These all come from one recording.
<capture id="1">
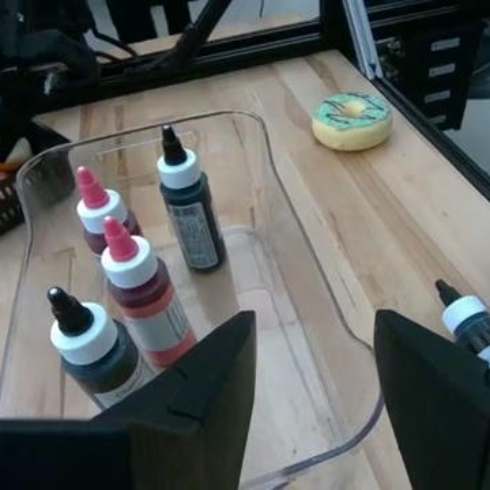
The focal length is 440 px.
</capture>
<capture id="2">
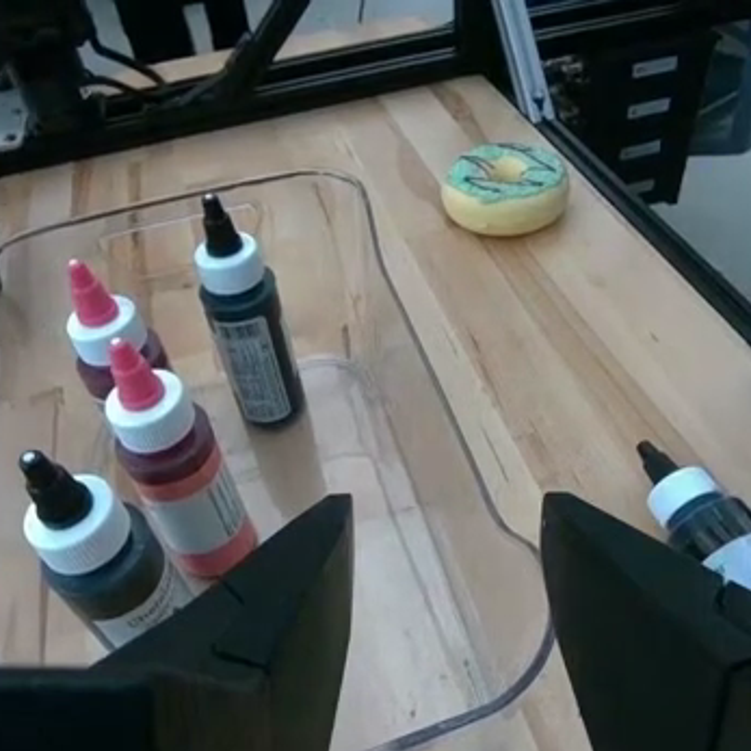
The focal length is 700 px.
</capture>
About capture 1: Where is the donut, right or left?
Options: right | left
right
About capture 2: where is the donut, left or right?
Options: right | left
right
